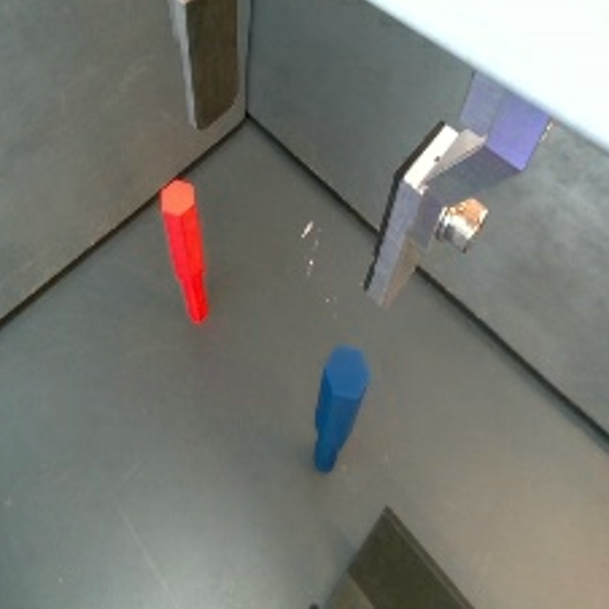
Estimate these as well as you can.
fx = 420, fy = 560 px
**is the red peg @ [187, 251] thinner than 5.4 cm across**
Yep.

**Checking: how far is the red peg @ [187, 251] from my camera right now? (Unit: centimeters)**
Roughly 27.4 cm from the viewpoint.

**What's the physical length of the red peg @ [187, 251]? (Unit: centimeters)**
About 10.0 cm.

